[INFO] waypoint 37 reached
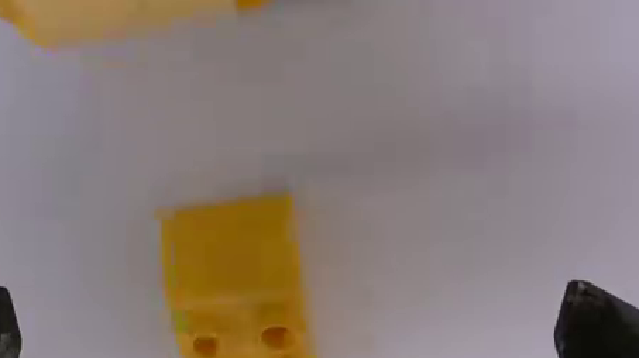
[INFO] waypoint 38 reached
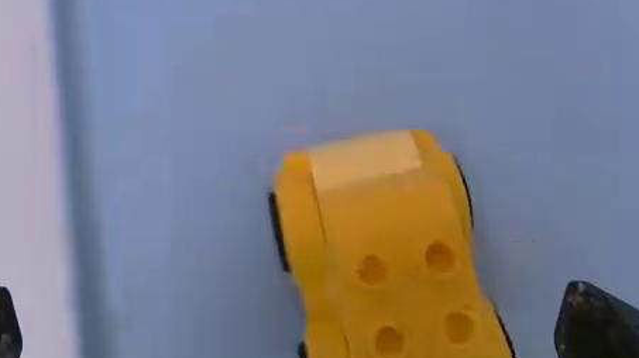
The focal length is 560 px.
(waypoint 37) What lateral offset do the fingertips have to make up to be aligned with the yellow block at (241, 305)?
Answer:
1.0 centimetres left
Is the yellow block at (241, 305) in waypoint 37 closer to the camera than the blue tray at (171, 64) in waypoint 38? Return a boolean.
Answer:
True
